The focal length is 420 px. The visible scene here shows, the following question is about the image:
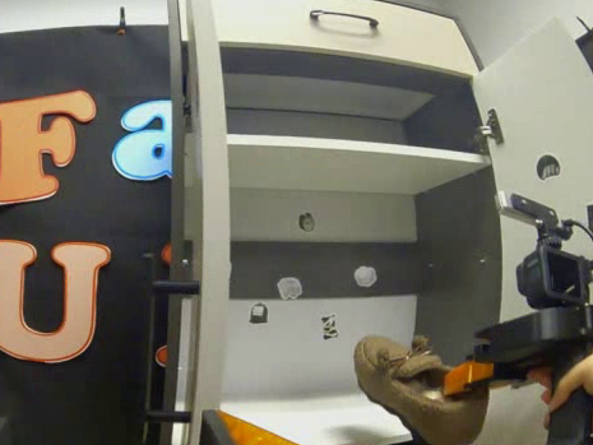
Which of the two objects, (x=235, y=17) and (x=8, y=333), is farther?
(x=8, y=333)

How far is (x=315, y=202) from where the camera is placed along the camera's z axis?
821 millimetres

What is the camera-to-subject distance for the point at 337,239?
0.824 meters

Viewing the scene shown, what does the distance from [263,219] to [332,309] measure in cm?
24.1

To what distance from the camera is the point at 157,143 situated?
864mm

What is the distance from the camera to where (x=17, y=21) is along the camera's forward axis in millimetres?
884

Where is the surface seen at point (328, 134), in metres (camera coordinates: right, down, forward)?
(0.072, -0.190, 0.797)

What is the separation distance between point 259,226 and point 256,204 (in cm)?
4.6

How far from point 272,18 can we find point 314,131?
30.6 cm

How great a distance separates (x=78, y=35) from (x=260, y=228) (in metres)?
0.719

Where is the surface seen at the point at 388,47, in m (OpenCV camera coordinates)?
(0.172, -0.292, 0.579)

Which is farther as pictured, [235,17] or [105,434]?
[105,434]

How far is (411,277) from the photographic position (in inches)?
33.13

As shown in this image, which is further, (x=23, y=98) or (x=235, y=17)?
(x=23, y=98)

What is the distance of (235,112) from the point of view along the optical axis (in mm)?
720

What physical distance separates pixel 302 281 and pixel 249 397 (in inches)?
10.62

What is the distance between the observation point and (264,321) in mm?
752

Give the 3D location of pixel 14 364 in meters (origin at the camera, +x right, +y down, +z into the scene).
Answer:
(-0.584, 0.366, 0.682)

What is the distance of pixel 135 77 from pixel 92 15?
0.387m

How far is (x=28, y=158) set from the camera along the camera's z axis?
2.459 feet

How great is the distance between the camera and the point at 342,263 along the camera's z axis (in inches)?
32.22
